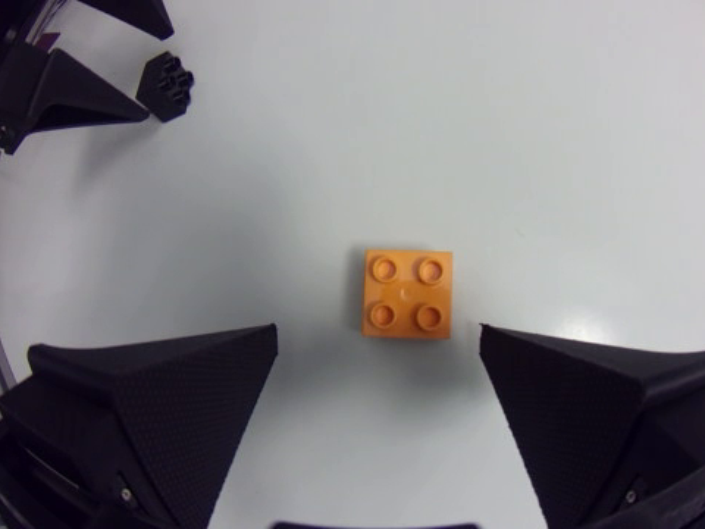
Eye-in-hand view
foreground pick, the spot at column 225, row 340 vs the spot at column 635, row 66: the spot at column 225, row 340
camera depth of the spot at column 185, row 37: 19.2cm
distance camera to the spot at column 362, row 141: 14.9cm
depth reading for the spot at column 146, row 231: 16.6cm
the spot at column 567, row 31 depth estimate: 13.8cm
